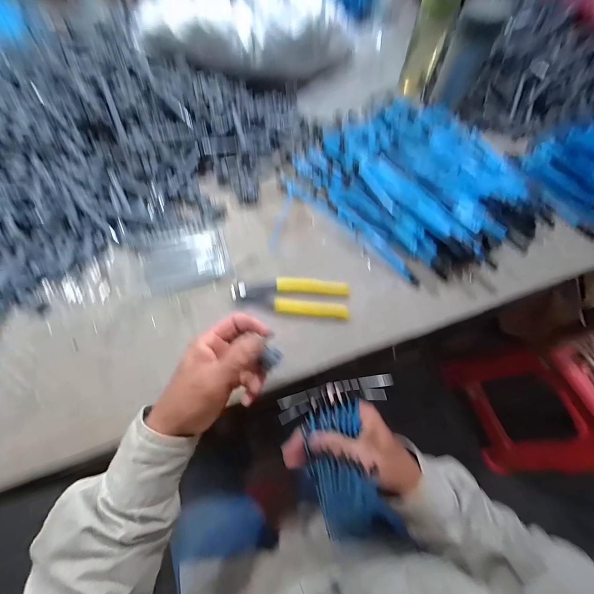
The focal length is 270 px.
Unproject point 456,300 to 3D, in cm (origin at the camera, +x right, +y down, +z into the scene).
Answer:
(23.5, 0.5, 40.1)

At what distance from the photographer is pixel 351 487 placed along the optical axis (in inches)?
8.80

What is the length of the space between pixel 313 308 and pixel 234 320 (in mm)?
147

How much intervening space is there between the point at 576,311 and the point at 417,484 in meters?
0.931

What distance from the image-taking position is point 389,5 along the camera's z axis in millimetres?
757

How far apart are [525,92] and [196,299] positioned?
73.3 cm

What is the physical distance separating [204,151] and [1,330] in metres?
0.403

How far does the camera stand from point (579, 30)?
0.533m

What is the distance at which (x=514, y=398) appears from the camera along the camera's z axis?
0.851m

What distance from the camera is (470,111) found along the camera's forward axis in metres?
0.564

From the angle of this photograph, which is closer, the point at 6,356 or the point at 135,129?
the point at 6,356

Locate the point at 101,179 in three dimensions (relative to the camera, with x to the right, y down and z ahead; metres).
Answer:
(-0.319, -0.192, 0.445)

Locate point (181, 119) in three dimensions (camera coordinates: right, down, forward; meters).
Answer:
(-0.204, -0.311, 0.477)

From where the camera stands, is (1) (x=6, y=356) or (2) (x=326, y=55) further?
(2) (x=326, y=55)

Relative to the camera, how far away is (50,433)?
32.0 centimetres

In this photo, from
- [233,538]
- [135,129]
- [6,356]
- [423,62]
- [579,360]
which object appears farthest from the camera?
[579,360]

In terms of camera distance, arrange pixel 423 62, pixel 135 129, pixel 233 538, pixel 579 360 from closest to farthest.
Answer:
1. pixel 233 538
2. pixel 135 129
3. pixel 423 62
4. pixel 579 360

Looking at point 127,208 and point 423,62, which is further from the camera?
point 423,62

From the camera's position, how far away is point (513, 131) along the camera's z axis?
539 millimetres

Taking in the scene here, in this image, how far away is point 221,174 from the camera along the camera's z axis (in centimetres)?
48.6

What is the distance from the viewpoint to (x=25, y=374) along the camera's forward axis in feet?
1.132

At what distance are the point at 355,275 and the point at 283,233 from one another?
0.137m

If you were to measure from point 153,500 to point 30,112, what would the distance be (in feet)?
1.917
